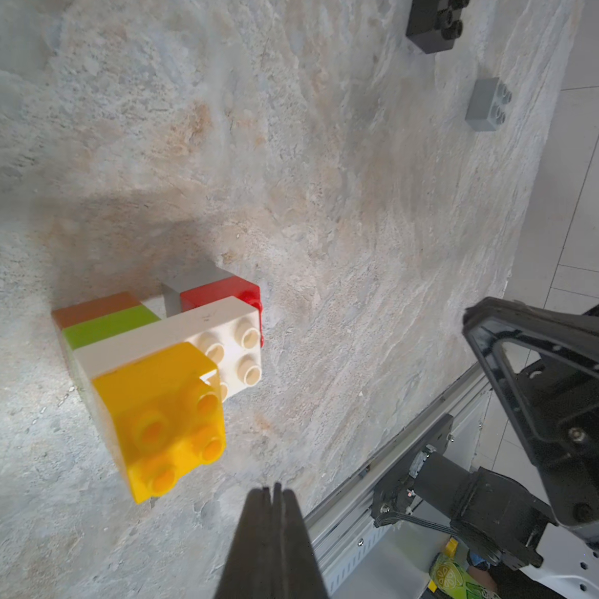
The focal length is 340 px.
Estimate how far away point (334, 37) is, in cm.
18.5
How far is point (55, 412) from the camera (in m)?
0.147
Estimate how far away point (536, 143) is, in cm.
44.0
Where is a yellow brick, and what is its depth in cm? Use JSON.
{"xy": [161, 416], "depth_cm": 9.5}
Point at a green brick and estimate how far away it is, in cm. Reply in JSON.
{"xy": [86, 333], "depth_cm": 11.9}
